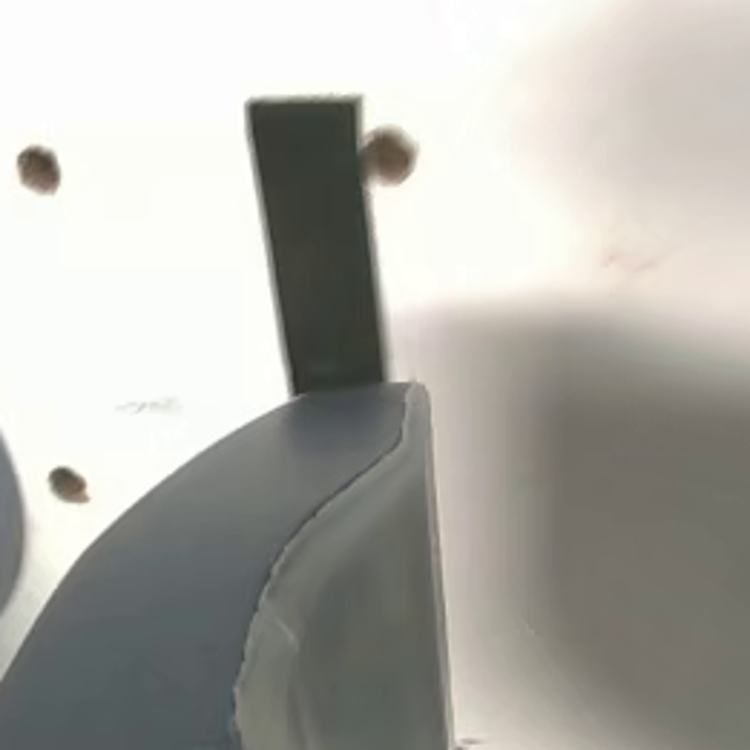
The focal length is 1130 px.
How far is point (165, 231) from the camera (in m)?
0.200
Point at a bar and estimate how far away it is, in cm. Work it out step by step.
Position in the image: (317, 239)
Edges: (268, 248), (371, 237)
Span in the image = √((371 − 268)² + (248 − 237)²) = 104 px
Actual span ≈ 1.9 cm
Distance = focal length × actual span ÷ span in the image = 1130 × 1.9 ÷ 104 = 20.6 cm
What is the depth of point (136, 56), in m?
0.185
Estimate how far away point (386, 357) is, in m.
0.204
